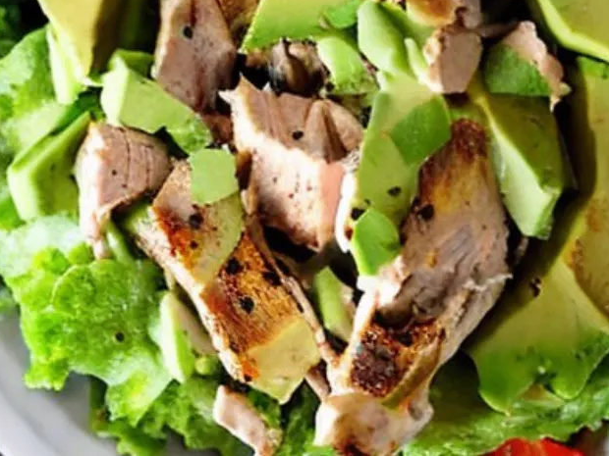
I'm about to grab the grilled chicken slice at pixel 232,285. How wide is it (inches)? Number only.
0.8
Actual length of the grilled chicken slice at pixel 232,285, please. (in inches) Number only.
2.2
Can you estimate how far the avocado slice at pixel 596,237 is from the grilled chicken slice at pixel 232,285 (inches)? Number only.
3.2
